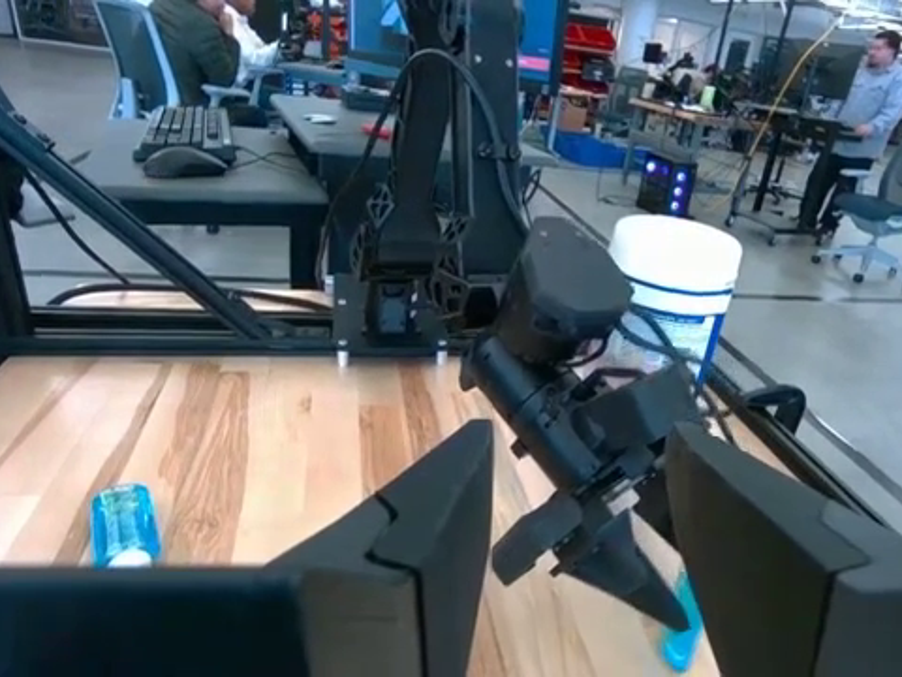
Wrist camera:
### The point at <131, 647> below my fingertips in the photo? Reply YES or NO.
YES

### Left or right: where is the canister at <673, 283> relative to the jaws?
Right

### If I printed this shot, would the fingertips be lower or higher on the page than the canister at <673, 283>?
Lower

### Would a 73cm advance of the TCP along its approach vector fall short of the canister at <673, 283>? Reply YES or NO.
NO

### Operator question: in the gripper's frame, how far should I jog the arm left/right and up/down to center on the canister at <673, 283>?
Right: 10.5cm, down: 6.9cm

